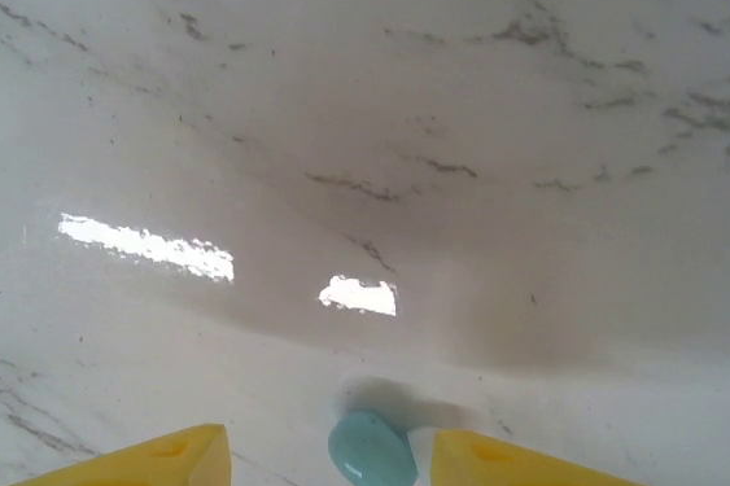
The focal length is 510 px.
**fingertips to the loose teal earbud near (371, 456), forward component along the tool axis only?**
1.1 centimeters

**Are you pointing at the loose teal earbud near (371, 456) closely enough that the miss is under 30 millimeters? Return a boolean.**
True

